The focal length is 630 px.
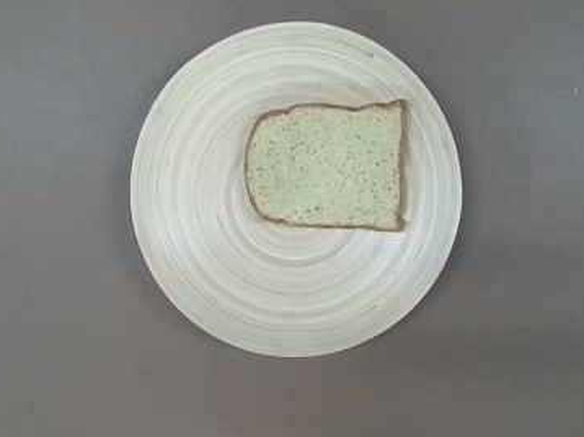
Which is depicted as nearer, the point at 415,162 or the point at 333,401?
the point at 415,162

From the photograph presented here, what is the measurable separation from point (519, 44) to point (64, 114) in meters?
0.437

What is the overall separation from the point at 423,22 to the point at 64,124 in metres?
0.356

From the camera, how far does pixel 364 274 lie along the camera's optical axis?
24.21 inches

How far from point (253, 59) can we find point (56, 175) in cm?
22.5

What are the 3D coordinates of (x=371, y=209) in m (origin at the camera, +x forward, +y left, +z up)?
(0.594, -0.073, 0.007)

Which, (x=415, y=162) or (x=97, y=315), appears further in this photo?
(x=97, y=315)

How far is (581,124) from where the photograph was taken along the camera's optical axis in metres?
0.617

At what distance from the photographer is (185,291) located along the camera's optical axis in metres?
0.615

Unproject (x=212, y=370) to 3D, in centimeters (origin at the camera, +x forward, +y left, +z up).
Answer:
(64.2, 8.2, -15.8)

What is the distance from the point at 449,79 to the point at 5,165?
439 millimetres

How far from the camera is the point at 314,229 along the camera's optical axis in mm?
618

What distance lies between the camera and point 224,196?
615 mm

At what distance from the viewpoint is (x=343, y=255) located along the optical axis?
0.617 meters

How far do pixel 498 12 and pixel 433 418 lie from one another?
1.313 feet

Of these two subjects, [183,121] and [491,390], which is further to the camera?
[491,390]

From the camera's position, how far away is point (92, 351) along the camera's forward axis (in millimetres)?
639

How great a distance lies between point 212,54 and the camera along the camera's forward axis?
0.588 metres

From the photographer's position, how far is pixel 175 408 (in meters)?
0.643

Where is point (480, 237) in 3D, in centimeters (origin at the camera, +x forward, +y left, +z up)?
(63.1, -18.5, -2.0)

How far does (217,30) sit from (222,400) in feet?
1.206
